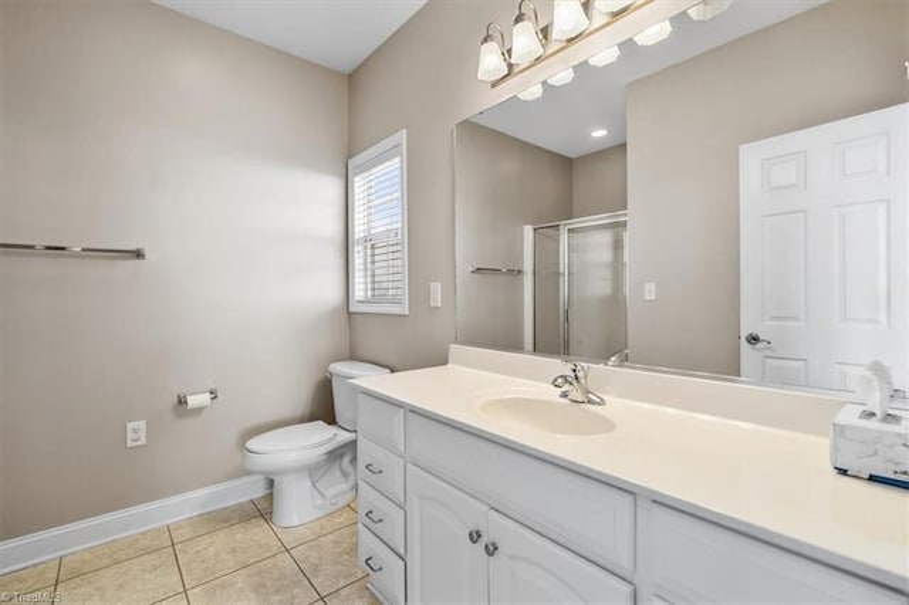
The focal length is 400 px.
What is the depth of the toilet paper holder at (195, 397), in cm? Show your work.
Edge pixels: (176, 403), (218, 396)
Actual size ≈ 21.7 cm
Size in pixels = √((218 - 176)² + (403 - 396)²) = 43 px
Depth = focal length × actual size / size in pixels = 400 × 21.7 / 43 = 201.9 cm
